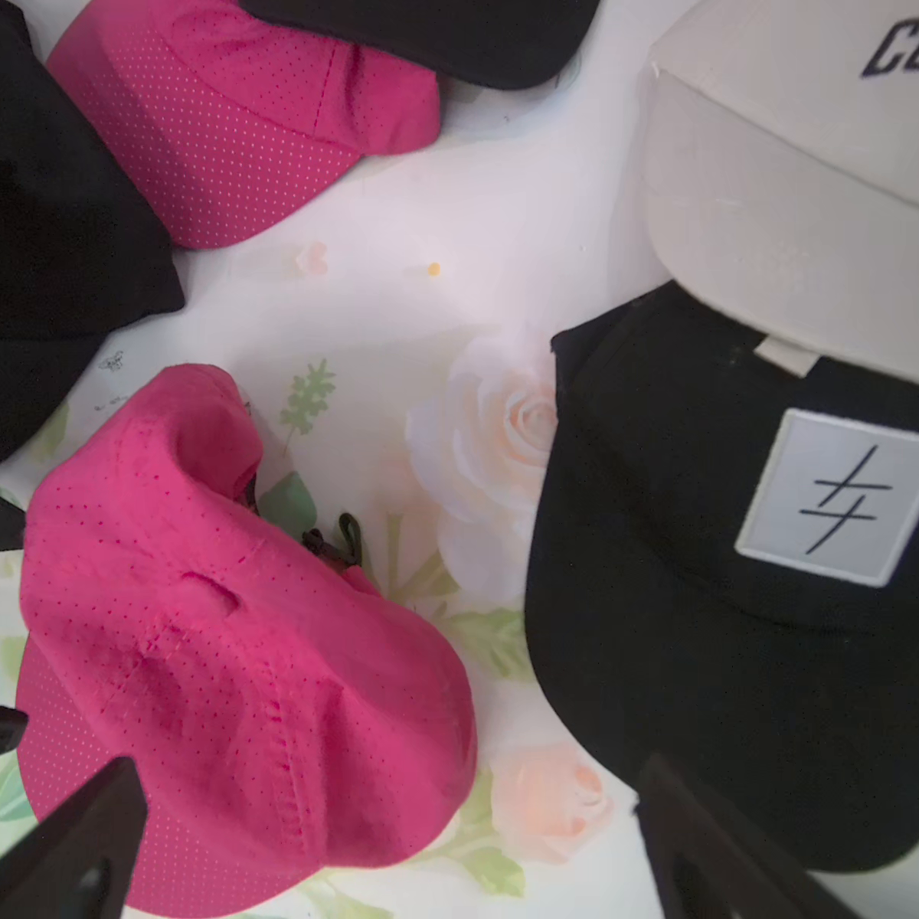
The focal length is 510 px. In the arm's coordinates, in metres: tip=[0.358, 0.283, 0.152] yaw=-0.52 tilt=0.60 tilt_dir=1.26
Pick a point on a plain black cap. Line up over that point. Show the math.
Plain black cap: at (492, 43)
Spot straight below the gripper: (423, 680)
Offset right in the picture ≈ 0.029 m
Offset up in the picture ≈ 0.265 m
Picture right, in the arm's axes = (cos(yaw), sin(yaw)) = (cos(-0.52), sin(-0.52)) = (0.868, -0.497)
Picture up, in the arm's axes = (-sin(yaw), cos(yaw)) = (0.497, 0.868)
Move = offset right × picture right + offset up × picture up = 0.029 × (0.868, -0.497) + 0.265 × (0.497, 0.868) = (0.157, 0.216) m
New position = tip + move = (0.358, 0.283) + (0.157, 0.216) = (0.515, 0.499) m
Distance to move = √(0.157² + 0.216²) = 0.267 m
Lined up before the move (within 0.02 m)? 0.267 ≥ 0.02, so no
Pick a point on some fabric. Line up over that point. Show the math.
Fabric: at (217, 662)
Spot straight below the gripper: (423, 680)
Offset right in the picture ≈ -0.061 m
Offset up in the picture ≈ 0.006 m
Picture right, in the arm's axes = (cos(yaw), sin(yaw)) = (cos(-0.52), sin(-0.52)) = (0.868, -0.497)
Picture up, in the arm's axes = (-sin(yaw), cos(yaw)) = (0.497, 0.868)
Move = offset right × picture right + offset up × picture up = -0.061 × (0.868, -0.497) + 0.006 × (0.497, 0.868) = (-0.050, 0.036) m
New position = tip + move = (0.358, 0.283) + (-0.050, 0.036) = (0.308, 0.319) m
Distance to move = √((-0.050)² + 0.036²) = 0.062 m
Lined up before the move (within 0.02 m)? 0.062 ≥ 0.02, so no
